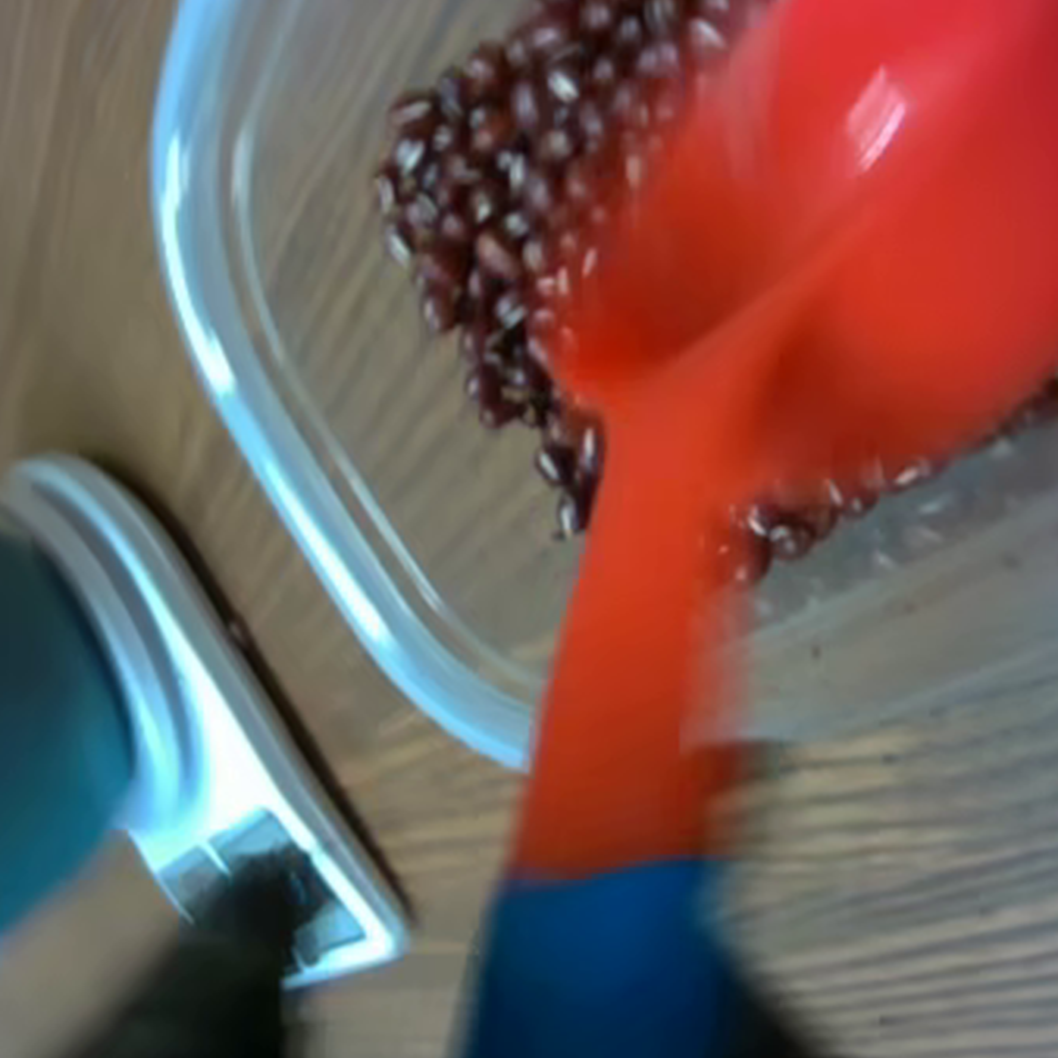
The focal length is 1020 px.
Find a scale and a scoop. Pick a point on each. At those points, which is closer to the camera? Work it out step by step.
Scale: at (233, 806), depth ≈ 34.9 cm
Scoop: at (887, 239), depth ≈ 9.7 cm
Compare the depths: 9.7 < 34.9
Answer: scoop
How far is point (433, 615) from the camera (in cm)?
26.9
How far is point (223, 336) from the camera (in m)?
0.29
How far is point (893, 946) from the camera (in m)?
0.20
